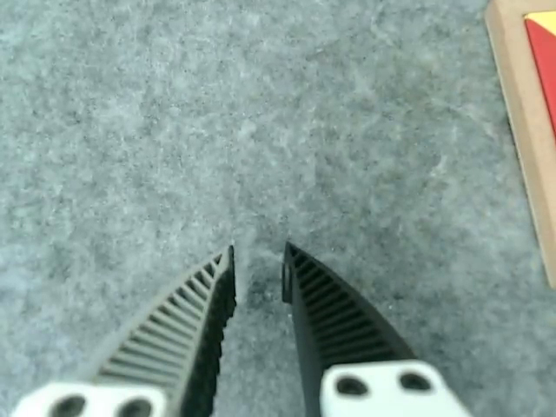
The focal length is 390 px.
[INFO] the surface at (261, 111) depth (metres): 0.152
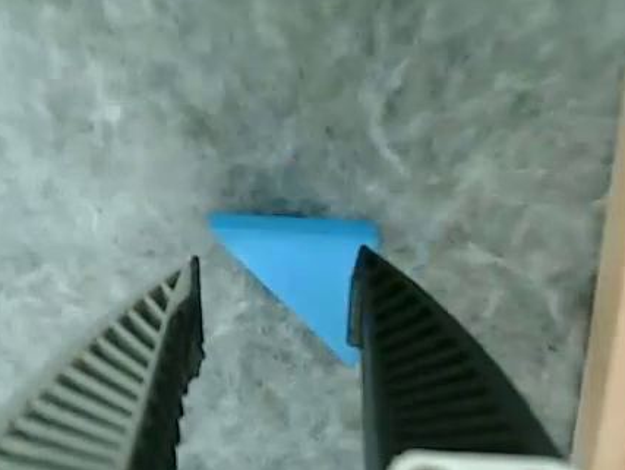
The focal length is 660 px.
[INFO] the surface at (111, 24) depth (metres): 0.124
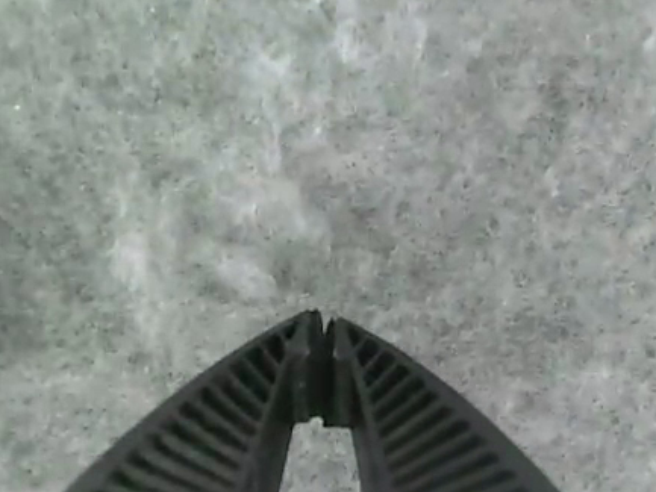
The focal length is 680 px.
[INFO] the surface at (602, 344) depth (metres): 0.153
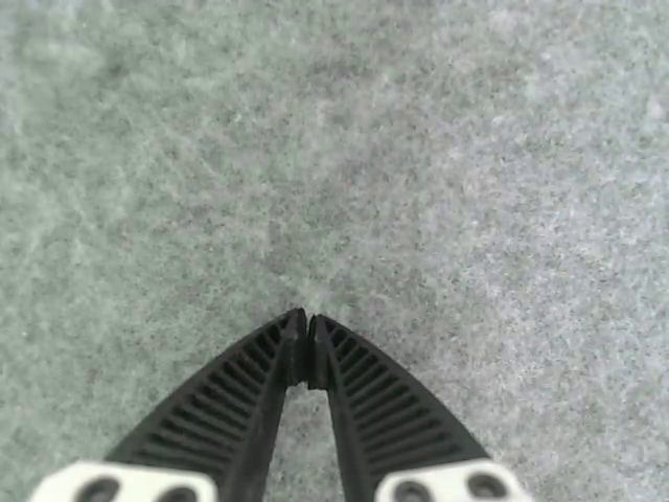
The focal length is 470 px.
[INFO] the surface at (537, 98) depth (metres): 0.146
